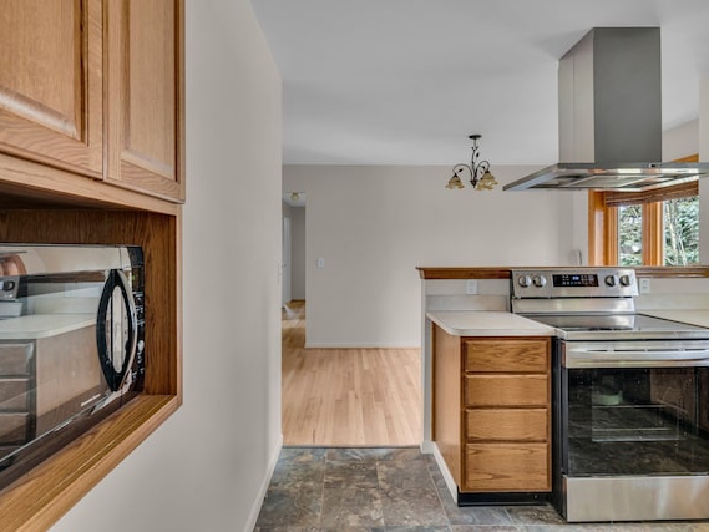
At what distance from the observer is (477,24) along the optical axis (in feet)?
7.88

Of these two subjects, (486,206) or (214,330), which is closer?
(214,330)

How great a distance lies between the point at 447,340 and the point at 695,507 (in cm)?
138

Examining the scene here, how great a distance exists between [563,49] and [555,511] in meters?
2.46

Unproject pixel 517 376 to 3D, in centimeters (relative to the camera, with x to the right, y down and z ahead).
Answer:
(78, 53, 230)

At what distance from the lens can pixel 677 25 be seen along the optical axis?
8.07 feet

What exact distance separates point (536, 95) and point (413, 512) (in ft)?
9.64

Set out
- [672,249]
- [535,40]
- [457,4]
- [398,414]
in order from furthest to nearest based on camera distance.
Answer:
[672,249] → [398,414] → [535,40] → [457,4]

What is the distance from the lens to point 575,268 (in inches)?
111

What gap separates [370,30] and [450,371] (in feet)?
5.95

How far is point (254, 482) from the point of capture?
87.5 inches

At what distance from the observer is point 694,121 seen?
4.26 meters

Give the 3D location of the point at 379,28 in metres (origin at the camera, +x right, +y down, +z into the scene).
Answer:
(0.13, -1.21, 2.44)

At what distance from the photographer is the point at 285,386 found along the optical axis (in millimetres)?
4401

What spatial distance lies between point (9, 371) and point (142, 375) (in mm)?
543

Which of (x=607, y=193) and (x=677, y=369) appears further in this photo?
(x=607, y=193)

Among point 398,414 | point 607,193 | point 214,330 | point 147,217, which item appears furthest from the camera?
point 607,193

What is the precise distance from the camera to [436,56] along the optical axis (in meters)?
2.82

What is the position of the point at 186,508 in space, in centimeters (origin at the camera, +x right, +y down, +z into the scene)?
(-47, 68, 134)

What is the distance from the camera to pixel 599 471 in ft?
7.41

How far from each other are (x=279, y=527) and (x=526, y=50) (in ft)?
9.23

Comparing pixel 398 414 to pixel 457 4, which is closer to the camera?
pixel 457 4

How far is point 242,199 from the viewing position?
1.99 metres
